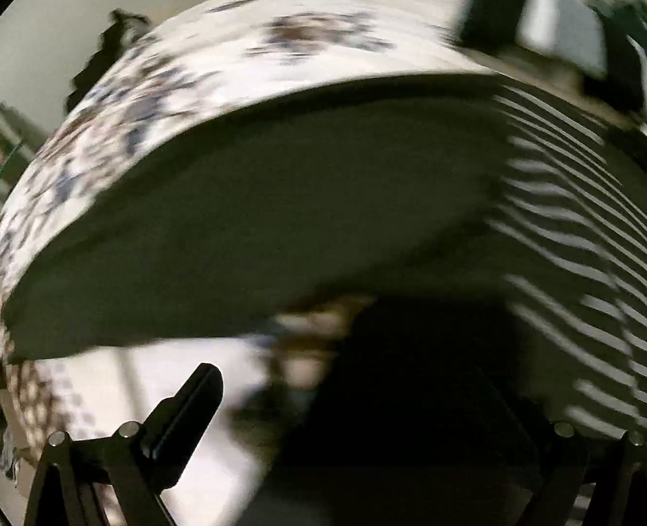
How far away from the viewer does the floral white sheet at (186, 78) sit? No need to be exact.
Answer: 31 cm
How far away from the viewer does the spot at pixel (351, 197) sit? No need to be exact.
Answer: 18 cm
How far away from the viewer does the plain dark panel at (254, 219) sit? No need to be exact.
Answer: 18 cm
